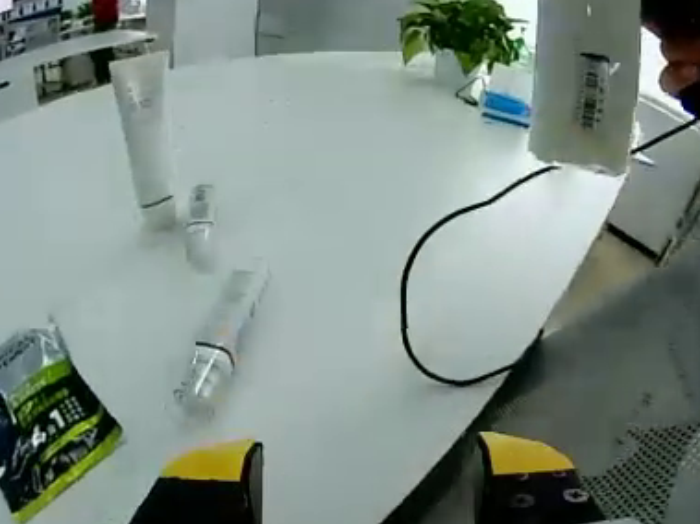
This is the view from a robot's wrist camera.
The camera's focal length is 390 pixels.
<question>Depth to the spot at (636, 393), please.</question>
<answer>177 mm</answer>
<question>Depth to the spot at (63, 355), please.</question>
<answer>243 mm</answer>
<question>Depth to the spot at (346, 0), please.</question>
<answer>2569 mm</answer>
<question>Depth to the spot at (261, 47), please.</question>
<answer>3257 mm</answer>
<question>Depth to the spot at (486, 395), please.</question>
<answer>269 mm</answer>
